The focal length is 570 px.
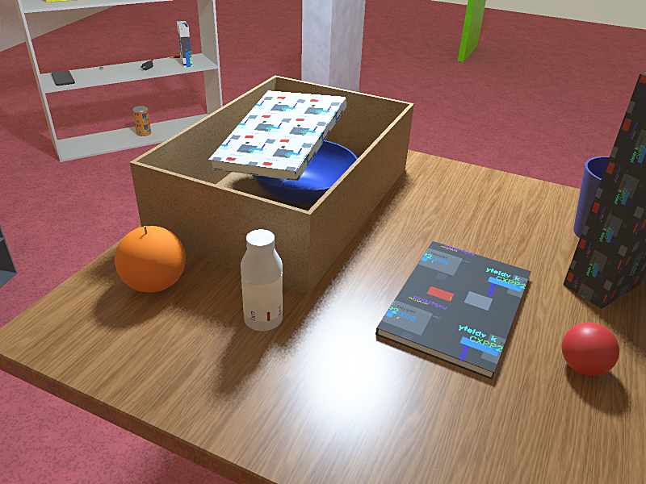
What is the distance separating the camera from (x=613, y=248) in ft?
2.20

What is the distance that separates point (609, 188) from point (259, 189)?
1.661 feet

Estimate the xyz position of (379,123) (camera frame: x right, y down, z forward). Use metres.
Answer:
(0.096, -0.202, 0.966)

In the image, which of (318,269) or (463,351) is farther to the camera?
(318,269)

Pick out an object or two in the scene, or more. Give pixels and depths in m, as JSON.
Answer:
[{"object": "bottle", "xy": [262, 282], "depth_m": 0.616}, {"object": "book", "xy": [456, 308], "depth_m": 0.684}, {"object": "ball", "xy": [590, 348], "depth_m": 0.588}]

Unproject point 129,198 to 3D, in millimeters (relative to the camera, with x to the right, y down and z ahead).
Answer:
(-737, -168, 2160)

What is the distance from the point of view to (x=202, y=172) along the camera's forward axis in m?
0.88

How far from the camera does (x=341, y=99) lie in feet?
2.84

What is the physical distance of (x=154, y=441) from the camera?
0.56 metres

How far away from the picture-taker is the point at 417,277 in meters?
0.73

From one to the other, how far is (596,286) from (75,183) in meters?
2.04

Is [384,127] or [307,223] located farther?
[384,127]

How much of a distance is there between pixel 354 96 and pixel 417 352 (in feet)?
1.62

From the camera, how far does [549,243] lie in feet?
2.70

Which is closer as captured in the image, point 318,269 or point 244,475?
point 244,475

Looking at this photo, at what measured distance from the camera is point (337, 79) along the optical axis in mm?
2438

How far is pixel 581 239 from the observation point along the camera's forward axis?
0.70 metres

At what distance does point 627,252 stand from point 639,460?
0.24 m
